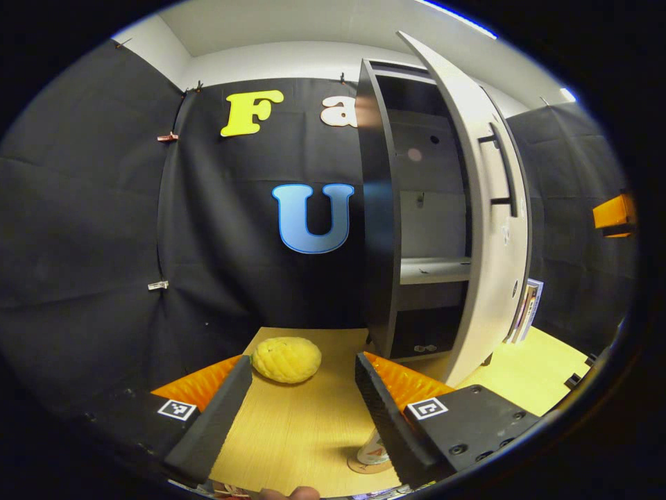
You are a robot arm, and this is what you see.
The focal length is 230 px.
distance from the grey cabinet located at x=378, y=229 to the yellow bumpy fruit located at x=286, y=359 is roughly 415 millimeters
The distance from the camera to the grey cabinet located at x=378, y=229 is 515 millimeters.
Checking the yellow bumpy fruit located at x=286, y=359 against the surface at x=422, y=234, the farther from the camera turns out to be the surface at x=422, y=234.
Along the optical axis, the surface at x=245, y=93 lies beyond the surface at x=436, y=196 by 114 millimeters.
The surface at x=463, y=171 sits 624 millimeters from the camera.
The distance from the surface at x=422, y=234 to the surface at x=232, y=107 is 1033 millimeters.
